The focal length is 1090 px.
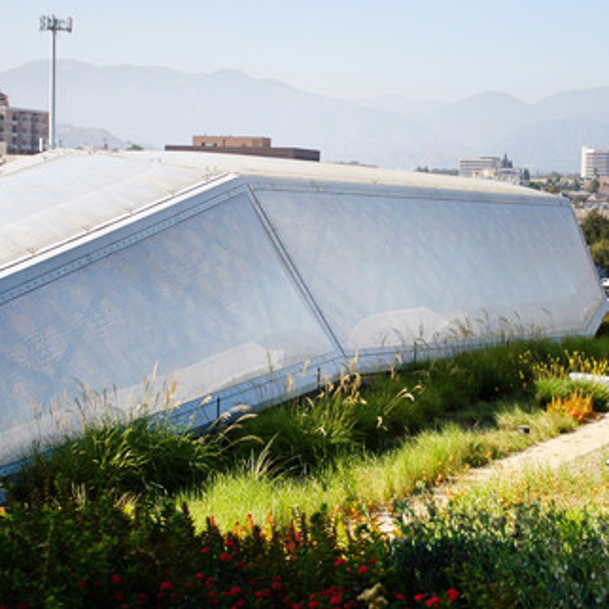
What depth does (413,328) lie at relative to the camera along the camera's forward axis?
1274 centimetres

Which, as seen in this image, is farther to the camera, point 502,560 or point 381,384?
point 381,384

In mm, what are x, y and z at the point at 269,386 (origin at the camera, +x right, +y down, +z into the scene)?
(-326, 767, 10167)

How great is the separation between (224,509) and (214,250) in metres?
3.93

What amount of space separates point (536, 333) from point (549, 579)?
412 inches

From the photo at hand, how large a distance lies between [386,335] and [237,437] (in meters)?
3.37

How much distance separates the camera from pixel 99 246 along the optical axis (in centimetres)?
967

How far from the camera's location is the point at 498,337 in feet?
47.2

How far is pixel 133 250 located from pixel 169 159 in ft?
10.1

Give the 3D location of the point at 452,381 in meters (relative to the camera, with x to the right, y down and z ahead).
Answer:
(1.67, 0.86, 12.27)

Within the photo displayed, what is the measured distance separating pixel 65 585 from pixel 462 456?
5184mm

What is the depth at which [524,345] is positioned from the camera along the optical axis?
14.4 metres

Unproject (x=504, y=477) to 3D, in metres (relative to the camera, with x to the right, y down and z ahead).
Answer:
(1.61, 1.39, 8.81)

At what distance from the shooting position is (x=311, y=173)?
1366 centimetres

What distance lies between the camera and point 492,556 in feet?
17.9

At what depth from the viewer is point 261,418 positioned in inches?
375

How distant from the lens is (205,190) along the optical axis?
1123 centimetres

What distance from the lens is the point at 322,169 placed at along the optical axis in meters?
14.8

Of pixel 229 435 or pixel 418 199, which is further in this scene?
pixel 418 199

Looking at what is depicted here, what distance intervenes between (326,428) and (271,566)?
4.27m

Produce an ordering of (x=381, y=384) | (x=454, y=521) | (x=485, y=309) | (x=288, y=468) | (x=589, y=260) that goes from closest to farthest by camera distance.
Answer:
(x=454, y=521) < (x=288, y=468) < (x=381, y=384) < (x=485, y=309) < (x=589, y=260)

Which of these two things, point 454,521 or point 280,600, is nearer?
point 280,600

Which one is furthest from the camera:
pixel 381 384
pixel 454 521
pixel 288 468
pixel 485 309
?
pixel 485 309
